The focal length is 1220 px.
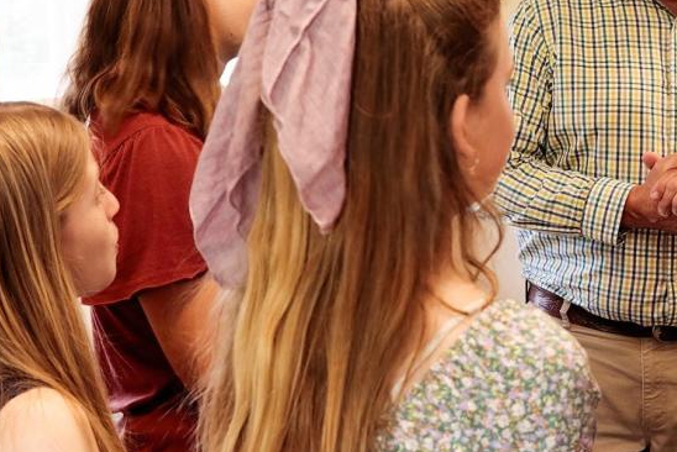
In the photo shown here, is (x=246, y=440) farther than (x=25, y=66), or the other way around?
(x=25, y=66)

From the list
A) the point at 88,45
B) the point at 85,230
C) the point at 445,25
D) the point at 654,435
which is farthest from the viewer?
the point at 654,435

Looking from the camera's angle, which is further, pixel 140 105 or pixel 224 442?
pixel 140 105

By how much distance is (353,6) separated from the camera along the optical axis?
1.03 metres

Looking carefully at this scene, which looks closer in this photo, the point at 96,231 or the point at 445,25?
the point at 445,25

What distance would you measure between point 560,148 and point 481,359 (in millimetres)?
1336

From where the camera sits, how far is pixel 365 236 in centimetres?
107

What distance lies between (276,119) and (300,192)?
7 cm

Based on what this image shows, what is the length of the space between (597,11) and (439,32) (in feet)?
4.47

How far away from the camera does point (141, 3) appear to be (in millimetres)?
1629

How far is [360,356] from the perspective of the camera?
1071 millimetres

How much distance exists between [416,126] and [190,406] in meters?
0.72

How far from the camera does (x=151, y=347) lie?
1604 millimetres

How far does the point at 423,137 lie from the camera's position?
1.05 meters

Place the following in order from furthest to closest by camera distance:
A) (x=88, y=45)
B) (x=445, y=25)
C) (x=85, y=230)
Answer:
1. (x=88, y=45)
2. (x=85, y=230)
3. (x=445, y=25)

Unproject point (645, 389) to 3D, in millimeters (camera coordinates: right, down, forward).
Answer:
(570, 304, 2248)

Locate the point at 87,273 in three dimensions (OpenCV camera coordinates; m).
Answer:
(-0.28, 0.05, 1.41)

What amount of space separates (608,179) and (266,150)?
120 cm

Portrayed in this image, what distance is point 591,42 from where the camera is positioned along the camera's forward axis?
2296 mm

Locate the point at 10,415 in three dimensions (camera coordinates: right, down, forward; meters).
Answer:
(-0.33, 0.19, 1.25)

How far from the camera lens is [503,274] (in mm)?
2875

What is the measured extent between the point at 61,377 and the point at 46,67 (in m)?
1.42

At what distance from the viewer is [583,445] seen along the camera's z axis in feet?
3.55
